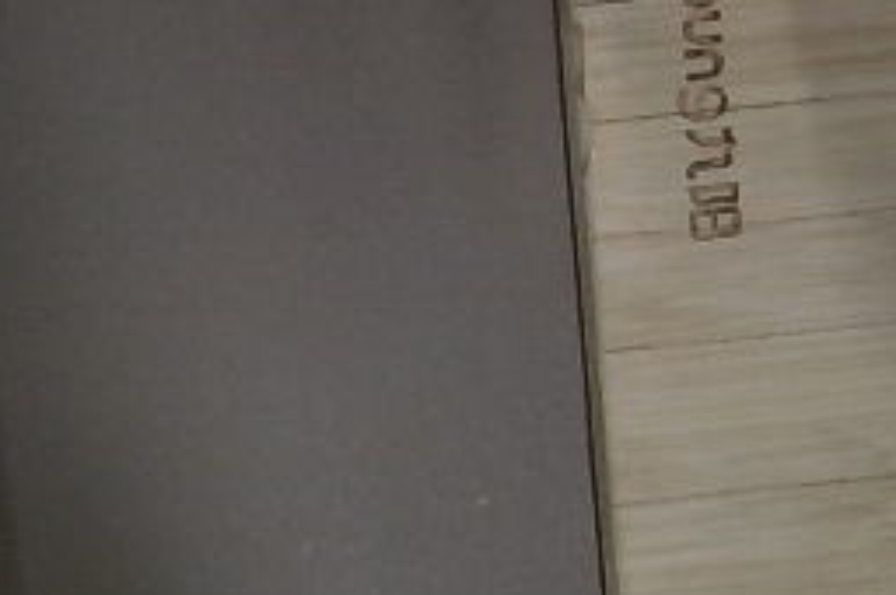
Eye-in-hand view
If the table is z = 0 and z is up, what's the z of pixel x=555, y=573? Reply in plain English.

It's 0 mm up.

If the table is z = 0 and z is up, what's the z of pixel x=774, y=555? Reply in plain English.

Its height is 16 mm.

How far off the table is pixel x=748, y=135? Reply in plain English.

Its height is 16 mm.

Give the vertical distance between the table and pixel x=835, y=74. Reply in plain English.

It's 16 mm up.

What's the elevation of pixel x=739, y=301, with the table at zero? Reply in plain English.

Its height is 16 mm.

